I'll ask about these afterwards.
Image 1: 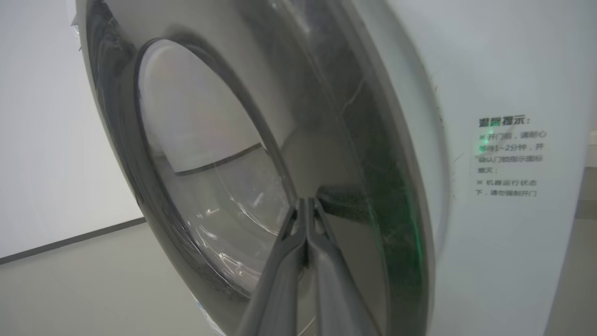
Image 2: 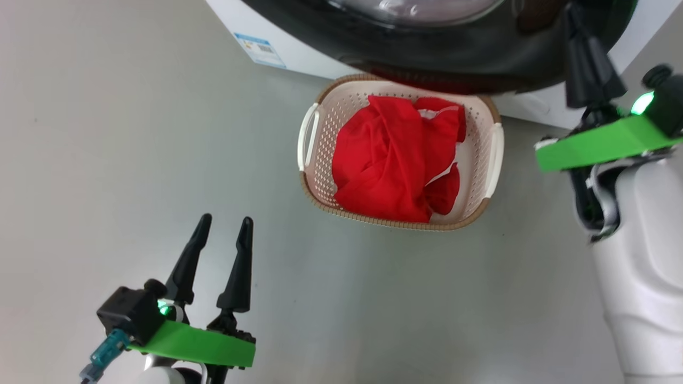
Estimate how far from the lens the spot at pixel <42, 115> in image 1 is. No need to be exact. about 0.90 metres
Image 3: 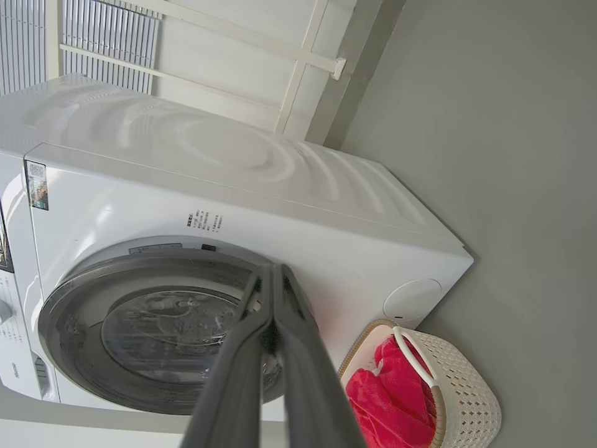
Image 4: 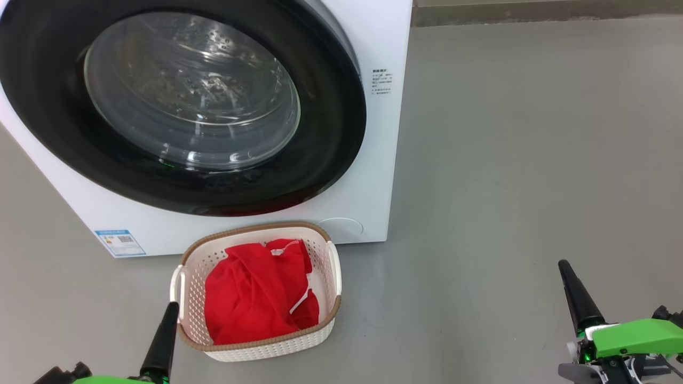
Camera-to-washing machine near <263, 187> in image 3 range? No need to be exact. about 0.50 metres
